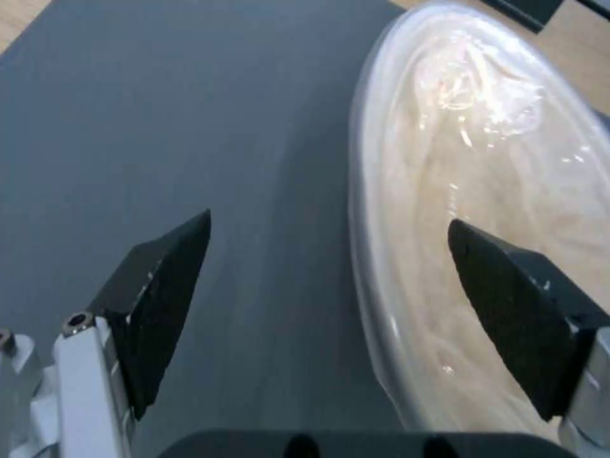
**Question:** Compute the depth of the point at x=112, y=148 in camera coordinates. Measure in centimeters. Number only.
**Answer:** 16.9

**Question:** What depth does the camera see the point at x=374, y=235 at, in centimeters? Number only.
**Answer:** 11.2

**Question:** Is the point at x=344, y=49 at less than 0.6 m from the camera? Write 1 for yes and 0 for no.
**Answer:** 1

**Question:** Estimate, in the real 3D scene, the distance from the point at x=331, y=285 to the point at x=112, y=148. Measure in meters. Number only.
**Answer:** 0.133

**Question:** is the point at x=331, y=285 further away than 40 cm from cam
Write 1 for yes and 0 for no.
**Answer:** 0

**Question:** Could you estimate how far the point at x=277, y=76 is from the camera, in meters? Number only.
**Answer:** 0.227

